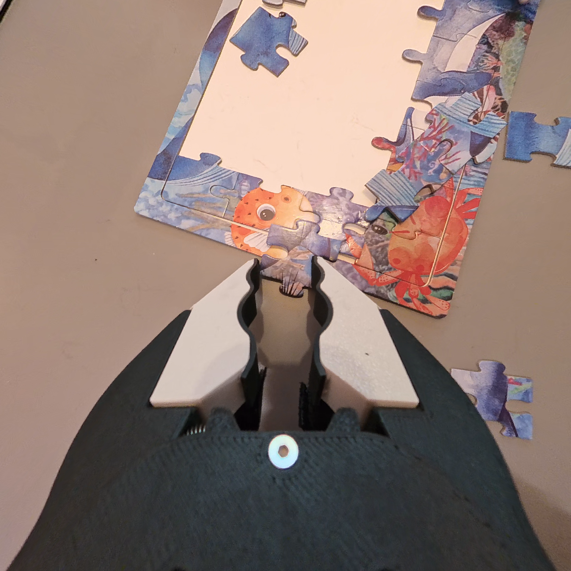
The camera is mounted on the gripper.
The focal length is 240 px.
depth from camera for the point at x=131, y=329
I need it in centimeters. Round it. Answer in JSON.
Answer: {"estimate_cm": 16}
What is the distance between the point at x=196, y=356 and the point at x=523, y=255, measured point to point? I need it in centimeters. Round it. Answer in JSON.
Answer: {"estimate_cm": 20}
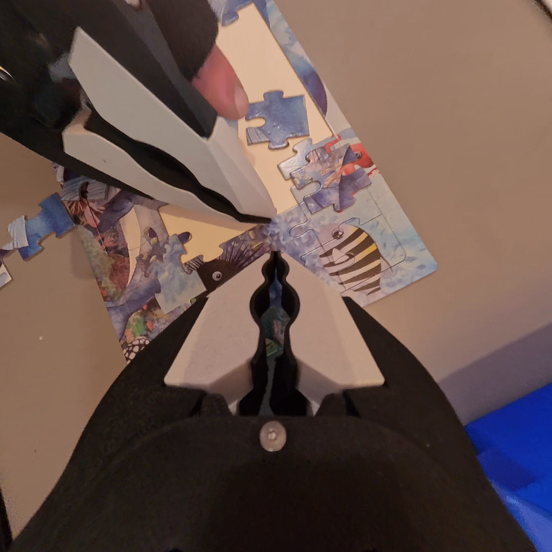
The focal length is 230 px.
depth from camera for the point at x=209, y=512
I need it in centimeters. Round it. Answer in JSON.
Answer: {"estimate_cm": 4}
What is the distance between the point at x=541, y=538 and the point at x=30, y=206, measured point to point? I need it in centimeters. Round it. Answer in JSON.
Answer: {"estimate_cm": 34}
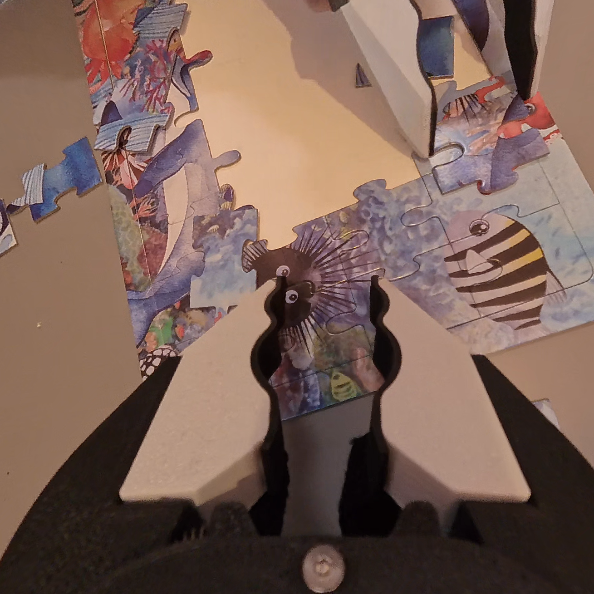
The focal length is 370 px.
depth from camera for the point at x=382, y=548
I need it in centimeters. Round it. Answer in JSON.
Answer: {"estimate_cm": 5}
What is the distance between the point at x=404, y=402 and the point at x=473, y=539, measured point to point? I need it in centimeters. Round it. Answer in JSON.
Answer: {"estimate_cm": 3}
